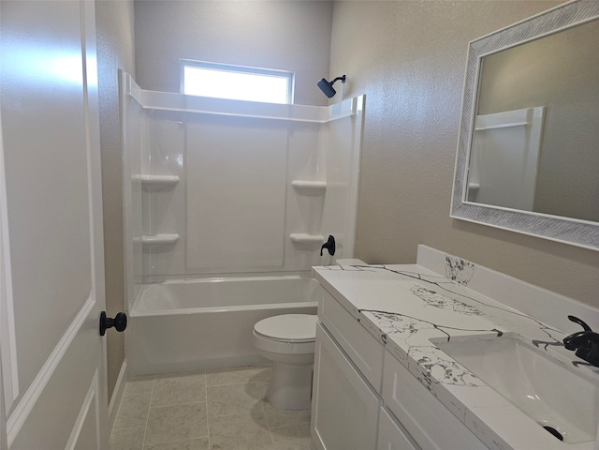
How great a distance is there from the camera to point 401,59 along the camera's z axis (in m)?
2.08

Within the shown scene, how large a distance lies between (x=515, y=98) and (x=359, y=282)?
88 centimetres

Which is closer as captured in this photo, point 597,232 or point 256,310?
point 597,232

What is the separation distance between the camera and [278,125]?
3.21 metres

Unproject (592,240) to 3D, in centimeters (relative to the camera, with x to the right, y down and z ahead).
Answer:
(83, 4, 107)

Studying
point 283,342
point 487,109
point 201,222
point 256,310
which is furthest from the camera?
point 201,222

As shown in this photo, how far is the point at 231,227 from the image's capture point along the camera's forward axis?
3.20 meters

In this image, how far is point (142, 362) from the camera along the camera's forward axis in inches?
97.2

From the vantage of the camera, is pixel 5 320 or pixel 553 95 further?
pixel 553 95

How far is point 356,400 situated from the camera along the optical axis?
1.30 metres

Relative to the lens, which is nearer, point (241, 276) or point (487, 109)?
point (487, 109)

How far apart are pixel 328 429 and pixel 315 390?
7.2 inches

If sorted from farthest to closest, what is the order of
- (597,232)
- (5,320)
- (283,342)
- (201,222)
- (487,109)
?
(201,222), (283,342), (487,109), (597,232), (5,320)

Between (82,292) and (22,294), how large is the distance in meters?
0.36

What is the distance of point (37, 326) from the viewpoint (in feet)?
2.03

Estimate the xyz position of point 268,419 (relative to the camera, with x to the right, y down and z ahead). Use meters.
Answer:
(-0.17, 1.08, 2.09)

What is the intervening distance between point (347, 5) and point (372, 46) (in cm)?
70

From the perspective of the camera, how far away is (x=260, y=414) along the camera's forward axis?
2.13 metres

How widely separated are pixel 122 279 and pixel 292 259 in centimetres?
149

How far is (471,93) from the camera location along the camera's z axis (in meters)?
1.54

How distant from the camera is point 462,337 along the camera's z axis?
1.08 metres

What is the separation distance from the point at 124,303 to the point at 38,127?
1.98 meters

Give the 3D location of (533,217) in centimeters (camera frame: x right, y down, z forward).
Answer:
(78, -2, 125)
